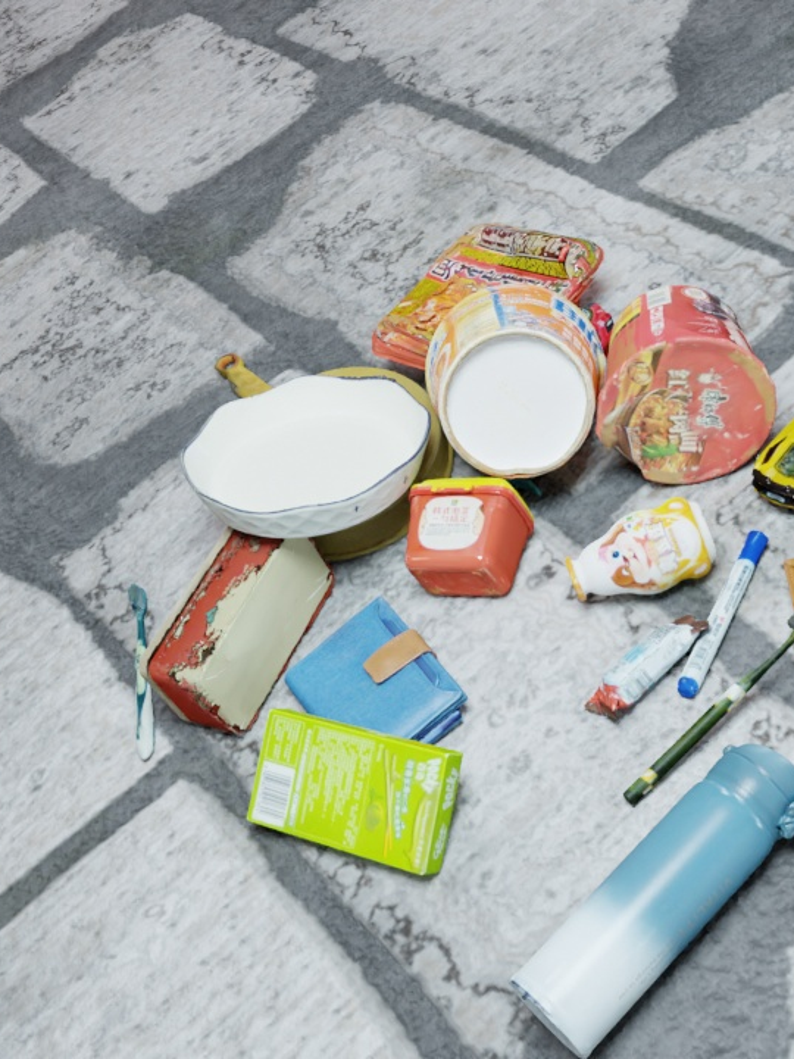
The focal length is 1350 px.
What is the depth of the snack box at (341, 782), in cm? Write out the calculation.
Edges: (256, 770), (453, 818)
Real size ≈ 14.4 cm
Size in the image = sqrt((453 - 256)^2 + (818 - 770)^2) = 203 px
Distance = focal length * real size / size in the image = 1350 * 14.4 / 203 = 95.8 cm
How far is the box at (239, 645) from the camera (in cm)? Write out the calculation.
Edges: (300, 539), (191, 723)
Real size ≈ 17.1 cm
Size in the image = sqrt((300 - 191)^2 + (723 - 539)^2) = 214 px
Distance = focal length * real size / size in the image = 1350 * 17.1 / 214 = 107.9 cm
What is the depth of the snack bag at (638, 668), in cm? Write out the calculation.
Edges: (594, 713), (693, 617)
Real size ≈ 9.9 cm
Size in the image = sqrt((693 - 594)^2 + (713 - 617)^2) = 138 px
Distance = focal length * real size / size in the image = 1350 * 9.9 / 138 = 96.8 cm
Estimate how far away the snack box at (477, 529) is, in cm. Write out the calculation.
Edges: (407, 532), (532, 532)
Real size ≈ 9.9 cm
Size in the image = 532 - 407 = 125 px
Distance = focal length * real size / size in the image = 1350 * 9.9 / 125 = 106.9 cm
